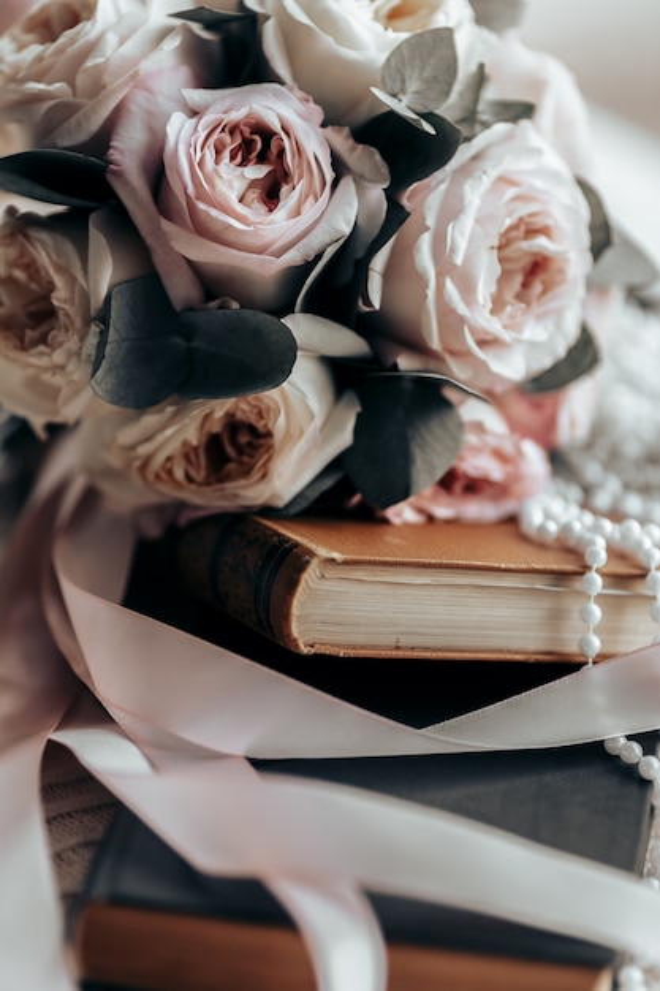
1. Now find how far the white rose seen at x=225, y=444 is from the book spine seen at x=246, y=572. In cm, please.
4.4 cm
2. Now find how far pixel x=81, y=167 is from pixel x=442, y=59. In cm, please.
10.7 cm
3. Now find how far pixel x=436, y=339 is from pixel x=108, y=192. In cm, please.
10.5 cm
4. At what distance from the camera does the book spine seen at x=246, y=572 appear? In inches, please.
18.5 in
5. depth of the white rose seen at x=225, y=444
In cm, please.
49.1 cm
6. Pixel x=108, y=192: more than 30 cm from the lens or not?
yep
